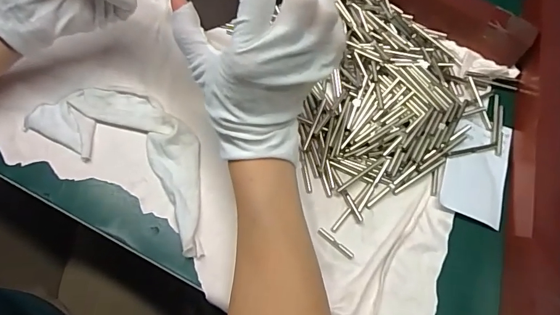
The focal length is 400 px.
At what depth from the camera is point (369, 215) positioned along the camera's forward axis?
1.123 ft

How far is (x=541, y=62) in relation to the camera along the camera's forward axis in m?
0.40

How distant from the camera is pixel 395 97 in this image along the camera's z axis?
36.7 centimetres

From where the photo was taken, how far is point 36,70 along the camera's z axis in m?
0.37

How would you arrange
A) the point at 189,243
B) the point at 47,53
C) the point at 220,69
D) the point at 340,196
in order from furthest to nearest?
the point at 47,53 > the point at 340,196 > the point at 189,243 > the point at 220,69

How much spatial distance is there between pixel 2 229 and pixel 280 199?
1.431 feet

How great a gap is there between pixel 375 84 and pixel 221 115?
0.540 feet

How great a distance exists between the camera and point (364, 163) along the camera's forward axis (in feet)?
1.16

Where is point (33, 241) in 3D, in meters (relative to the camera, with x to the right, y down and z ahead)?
(-0.320, 0.109, 0.523)

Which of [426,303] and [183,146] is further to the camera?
[183,146]

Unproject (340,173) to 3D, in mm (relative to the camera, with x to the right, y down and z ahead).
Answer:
(53, 14, 354)

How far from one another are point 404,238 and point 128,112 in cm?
26.2

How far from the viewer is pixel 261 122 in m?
0.27

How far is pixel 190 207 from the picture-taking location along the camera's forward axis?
1.071 ft

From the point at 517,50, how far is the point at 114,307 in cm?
49.6

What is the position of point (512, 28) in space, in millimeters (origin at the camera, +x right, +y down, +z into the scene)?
(218, -121, 378)

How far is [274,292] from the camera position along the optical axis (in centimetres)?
27.0

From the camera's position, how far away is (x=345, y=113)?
36.9 centimetres

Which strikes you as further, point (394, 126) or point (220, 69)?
point (394, 126)

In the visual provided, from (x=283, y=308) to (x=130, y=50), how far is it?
0.28m

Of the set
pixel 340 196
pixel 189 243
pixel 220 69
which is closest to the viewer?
pixel 220 69

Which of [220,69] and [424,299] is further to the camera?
[424,299]

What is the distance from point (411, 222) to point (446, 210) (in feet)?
0.11
